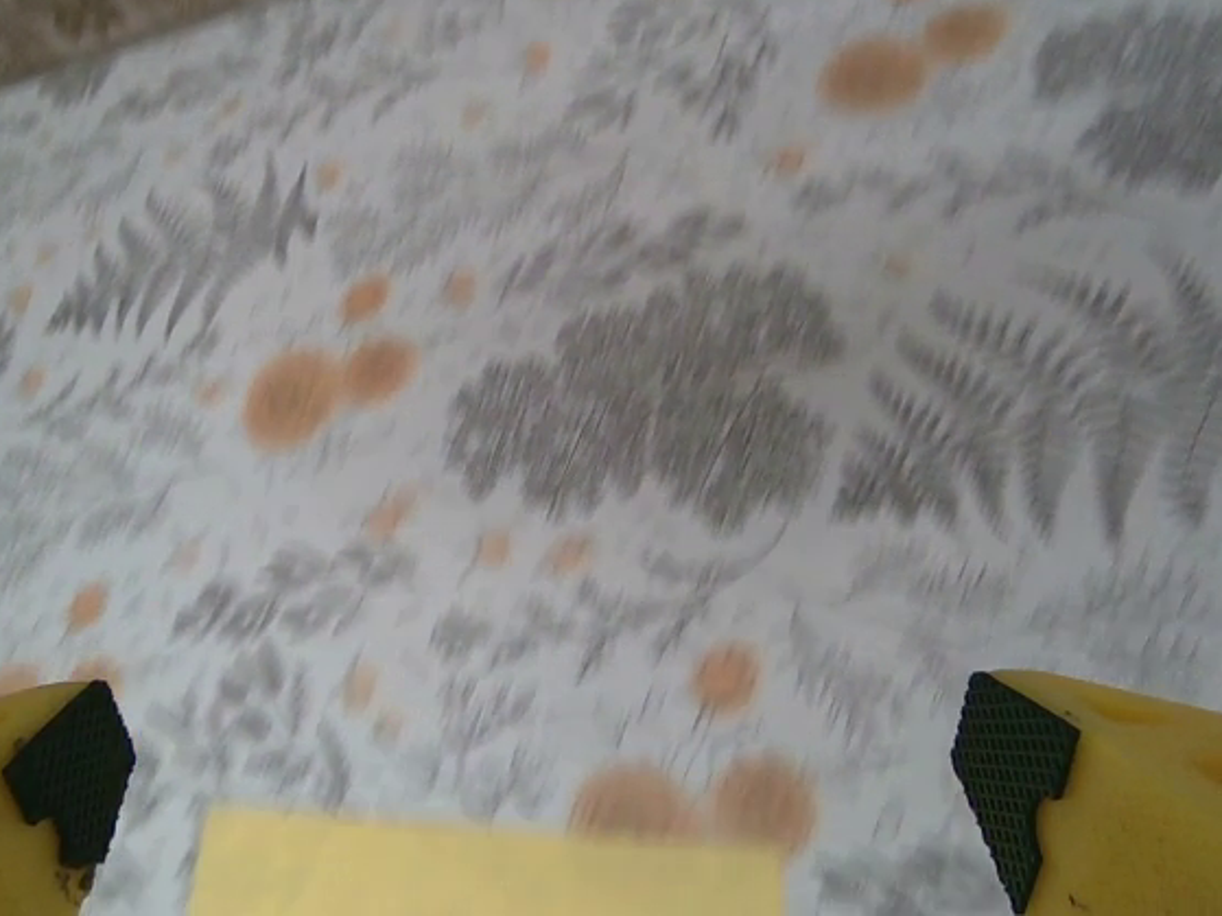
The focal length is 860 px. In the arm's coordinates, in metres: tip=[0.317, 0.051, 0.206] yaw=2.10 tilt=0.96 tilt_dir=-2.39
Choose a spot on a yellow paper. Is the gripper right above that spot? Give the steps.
Yellow paper: pixel (267, 862)
Where the gripper would land: (732, 794)
Offset right in the picture ≈ -0.158 m
Offset up in the picture ≈ -0.017 m
Picture right, in the arm's axes = (cos(yaw), sin(yaw)) = (cos(2.10), sin(2.10)) = (-0.505, 0.863)
Picture up, in the arm's axes = (-sin(yaw), cos(yaw)) = (-0.863, -0.505)
Move = offset right × picture right + offset up × picture up = -0.158 × (-0.505, 0.863) + (-0.017) × (-0.863, -0.505) = (0.094, -0.128) m
Target = tip + move = (0.317, 0.051) + (0.094, -0.128) = (0.411, -0.077) m
Distance to move = √(0.094² + (-0.128)²) = 0.159 m
Lined up (within 0.02 m)? 0.159 ≥ 0.02, so no
